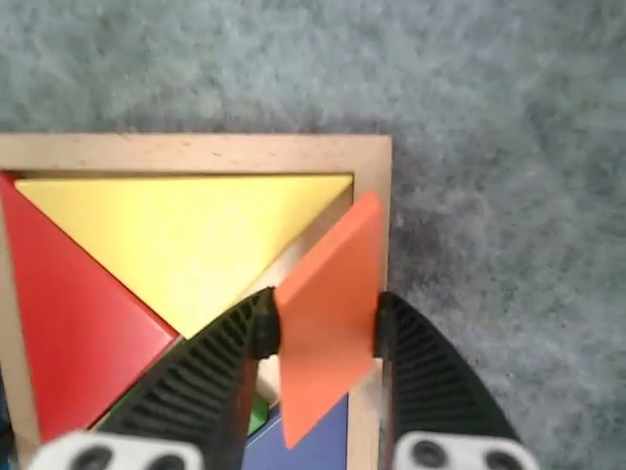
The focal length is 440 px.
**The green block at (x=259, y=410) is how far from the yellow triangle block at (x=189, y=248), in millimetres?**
56

